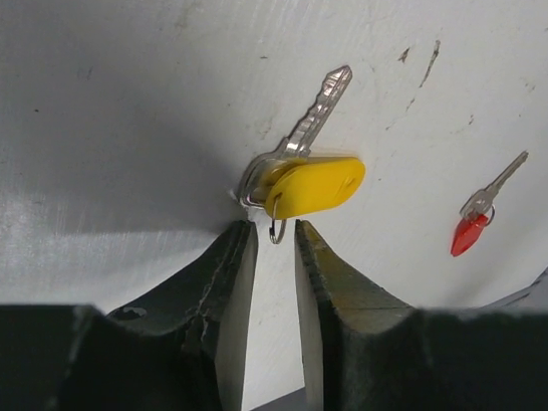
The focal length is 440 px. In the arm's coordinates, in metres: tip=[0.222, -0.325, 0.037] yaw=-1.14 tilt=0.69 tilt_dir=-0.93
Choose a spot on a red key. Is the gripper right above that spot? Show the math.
Red key: at (469, 229)
Spot straight below the gripper: (271, 228)
Error right in the picture ≈ 0.141 m
Error up in the picture ≈ -0.090 m
Picture right, in the arm's axes = (cos(yaw), sin(yaw)) = (cos(-1.14), sin(-1.14)) = (0.418, -0.909)
Picture up, in the arm's axes = (-sin(yaw), cos(yaw)) = (0.909, 0.418)
Move = error right × picture right + error up × picture up = 0.141 × (0.418, -0.909) + (-0.090) × (0.909, 0.418) = (-0.023, -0.166) m
Goal = tip + move = (0.222, -0.325) + (-0.023, -0.166) = (0.199, -0.491) m
Distance to move = √((-0.023)² + (-0.166)²) = 0.168 m
Lined up (within 0.02 m)? 0.168 ≥ 0.02, so no
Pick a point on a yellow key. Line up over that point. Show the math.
Yellow key: at (315, 185)
Spot straight below the gripper: (271, 228)
Error right in the picture ≈ 0.008 m
Error up in the picture ≈ 0.023 m
Picture right, in the arm's axes = (cos(yaw), sin(yaw)) = (cos(-1.14), sin(-1.14)) = (0.418, -0.909)
Picture up, in the arm's axes = (-sin(yaw), cos(yaw)) = (0.909, 0.418)
Move = error right × picture right + error up × picture up = 0.008 × (0.418, -0.909) + 0.023 × (0.909, 0.418) = (0.024, 0.002) m
Goal = tip + move = (0.222, -0.325) + (0.024, 0.002) = (0.246, -0.323) m
Distance to move = √(0.024² + 0.002²) = 0.024 m
Lined up already (within 0.02 m)? 0.024 ≥ 0.02, so no
